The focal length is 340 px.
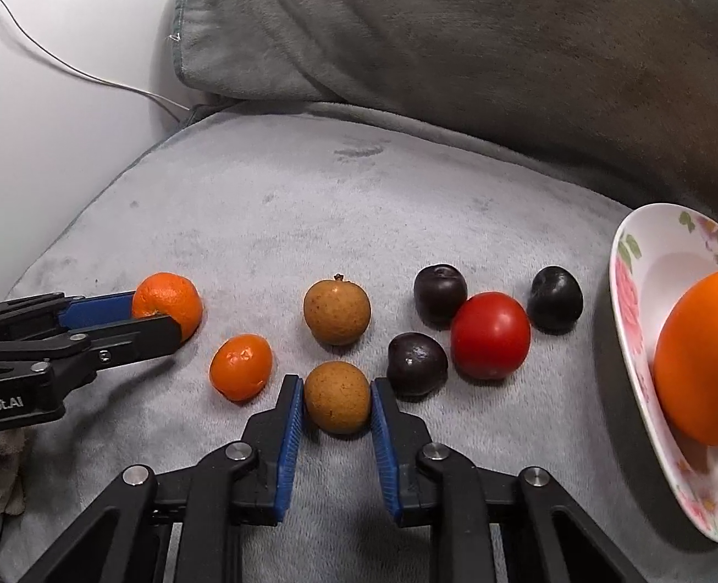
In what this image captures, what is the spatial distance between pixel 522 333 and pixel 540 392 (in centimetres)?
2.9

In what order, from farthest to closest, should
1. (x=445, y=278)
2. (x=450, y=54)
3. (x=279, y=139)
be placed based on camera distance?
1. (x=279, y=139)
2. (x=450, y=54)
3. (x=445, y=278)

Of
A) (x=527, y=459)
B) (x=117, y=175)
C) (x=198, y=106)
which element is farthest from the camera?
(x=198, y=106)

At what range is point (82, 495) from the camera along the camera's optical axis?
0.098m

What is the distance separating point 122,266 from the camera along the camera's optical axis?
194 mm

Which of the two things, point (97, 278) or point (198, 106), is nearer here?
point (97, 278)

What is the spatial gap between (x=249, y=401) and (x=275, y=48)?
0.306m

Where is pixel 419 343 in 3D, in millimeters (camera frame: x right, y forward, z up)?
(22, 119, -19)

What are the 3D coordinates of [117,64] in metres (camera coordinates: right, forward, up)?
(-0.253, 0.232, 0.252)

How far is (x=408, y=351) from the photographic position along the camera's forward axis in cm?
11.8

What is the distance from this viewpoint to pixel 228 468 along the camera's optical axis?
66 millimetres

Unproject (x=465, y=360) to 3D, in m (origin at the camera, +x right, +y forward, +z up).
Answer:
(0.039, 0.116, -0.024)

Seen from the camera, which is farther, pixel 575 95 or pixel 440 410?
pixel 575 95

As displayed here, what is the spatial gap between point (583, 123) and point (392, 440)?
21.0 centimetres

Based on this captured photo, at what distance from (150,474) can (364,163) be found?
0.214 metres

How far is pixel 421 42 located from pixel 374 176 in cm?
10.5

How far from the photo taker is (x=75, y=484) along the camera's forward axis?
0.333 ft

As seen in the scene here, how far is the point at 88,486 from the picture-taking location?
0.102 m

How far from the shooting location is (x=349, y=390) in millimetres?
108

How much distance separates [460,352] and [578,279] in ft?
0.273

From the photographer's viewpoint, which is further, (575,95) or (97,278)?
(97,278)

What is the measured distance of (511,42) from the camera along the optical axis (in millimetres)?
146

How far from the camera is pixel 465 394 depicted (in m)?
0.121
